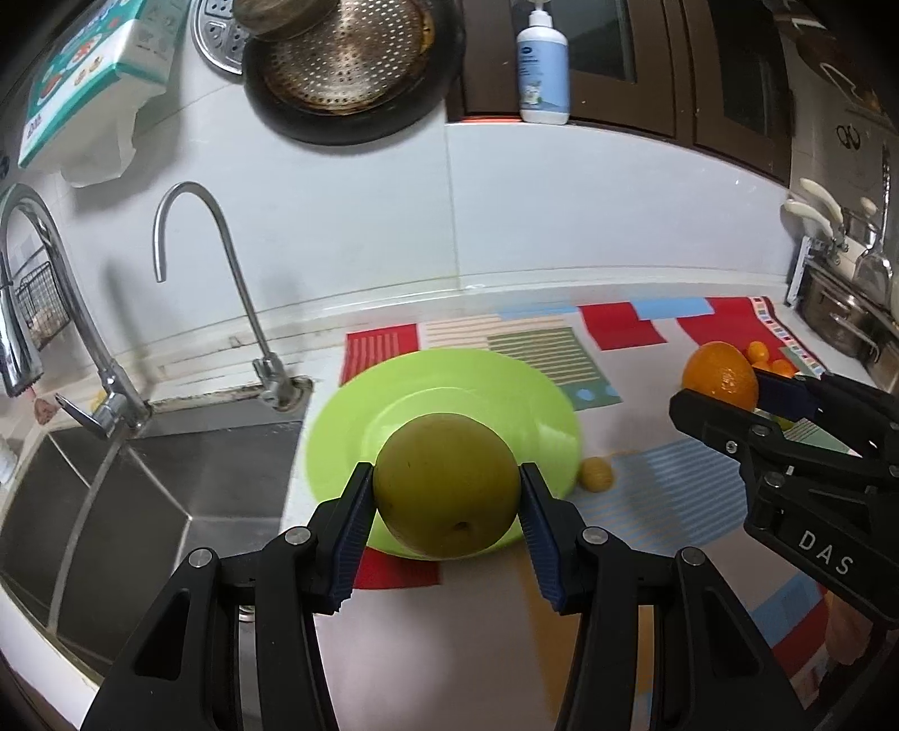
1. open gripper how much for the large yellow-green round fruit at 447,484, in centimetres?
Roughly 4.6 cm.
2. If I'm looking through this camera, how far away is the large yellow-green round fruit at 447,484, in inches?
Roughly 3.7 in.
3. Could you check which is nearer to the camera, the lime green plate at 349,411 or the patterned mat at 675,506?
The patterned mat.
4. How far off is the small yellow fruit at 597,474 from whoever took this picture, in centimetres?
Roughly 22.3 cm.
